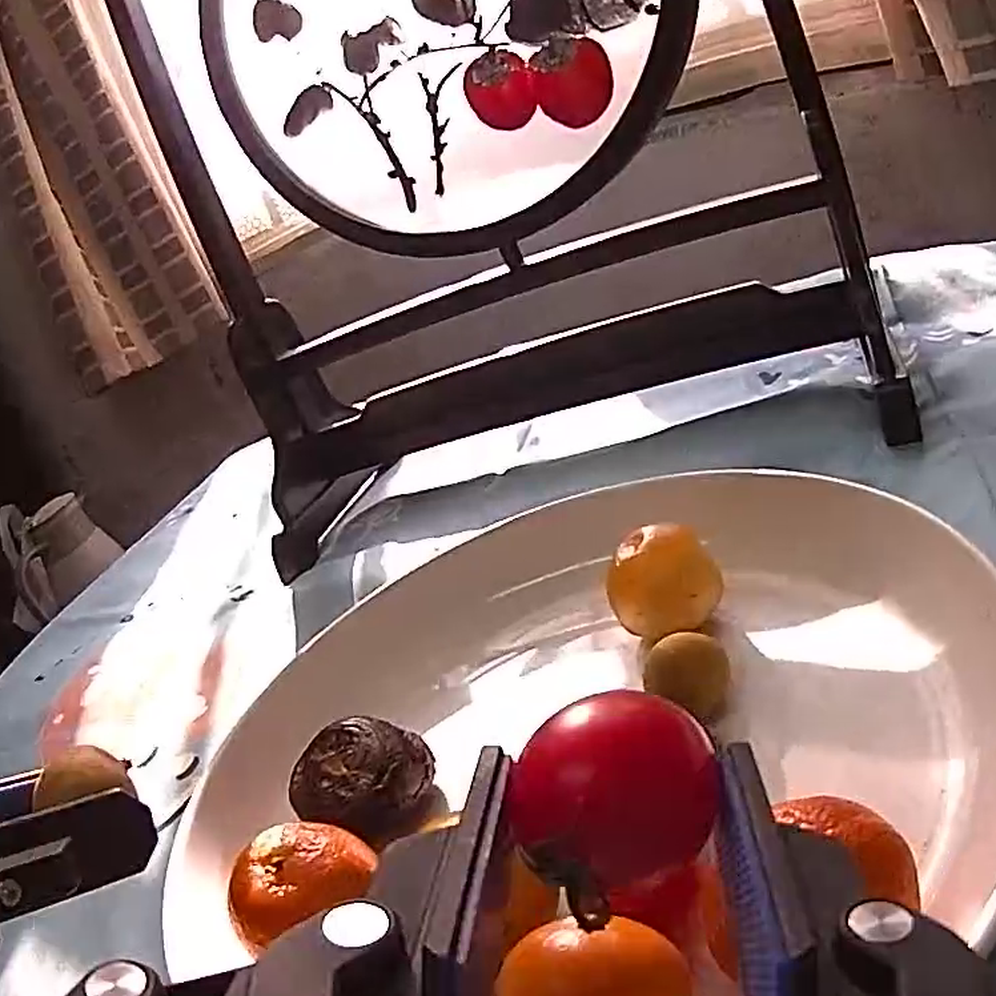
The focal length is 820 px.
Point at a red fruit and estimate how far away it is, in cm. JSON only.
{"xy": [575, 81], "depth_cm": 33.8}
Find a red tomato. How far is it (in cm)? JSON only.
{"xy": [613, 784], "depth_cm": 10.6}
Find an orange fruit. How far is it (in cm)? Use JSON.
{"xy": [286, 874], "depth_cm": 18.1}
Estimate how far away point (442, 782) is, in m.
0.25
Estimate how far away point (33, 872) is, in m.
0.11
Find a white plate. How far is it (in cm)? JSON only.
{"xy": [894, 682], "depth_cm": 22.4}
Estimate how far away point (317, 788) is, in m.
0.23
